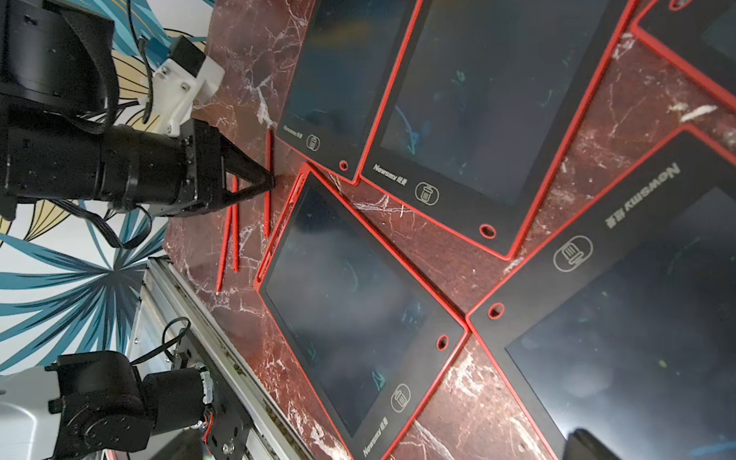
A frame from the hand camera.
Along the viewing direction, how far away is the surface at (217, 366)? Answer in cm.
The surface at (217, 366) has a depth from the camera of 43.9 centimeters.
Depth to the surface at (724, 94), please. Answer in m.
From the lens, the surface at (724, 94) is about 0.152 meters away.
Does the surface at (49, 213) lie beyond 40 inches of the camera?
no
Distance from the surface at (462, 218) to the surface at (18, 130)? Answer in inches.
Going straight from the surface at (18, 130) to the surface at (462, 218) covers 11.3 inches.
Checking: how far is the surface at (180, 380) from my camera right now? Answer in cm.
Relative to the camera, the surface at (180, 380) sits at a depth of 42.2 centimeters.
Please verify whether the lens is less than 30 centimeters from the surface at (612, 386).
yes
